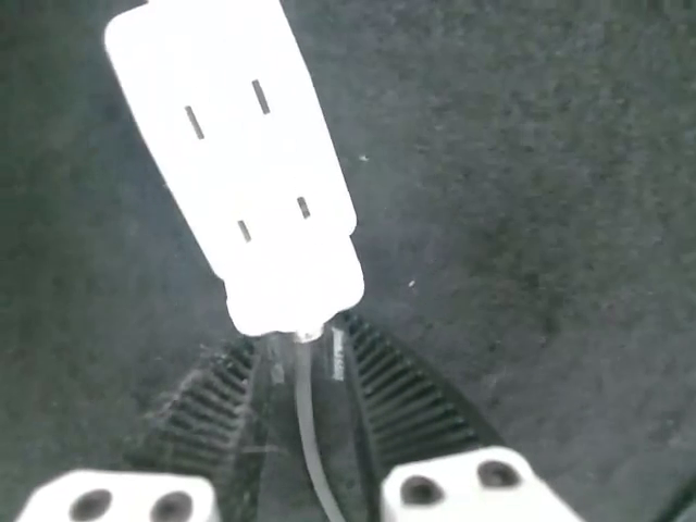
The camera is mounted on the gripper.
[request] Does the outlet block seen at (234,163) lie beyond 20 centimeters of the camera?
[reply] no
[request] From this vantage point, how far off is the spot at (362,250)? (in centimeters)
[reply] The spot at (362,250) sits about 11.6 centimeters away.
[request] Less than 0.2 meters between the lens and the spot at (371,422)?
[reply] yes
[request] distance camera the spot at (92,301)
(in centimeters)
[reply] I'd estimate 11.4 centimeters.
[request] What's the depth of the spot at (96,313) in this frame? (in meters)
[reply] Maybe 0.115 meters.
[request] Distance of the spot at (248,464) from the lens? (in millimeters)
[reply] It's roughly 87 millimeters from the lens.
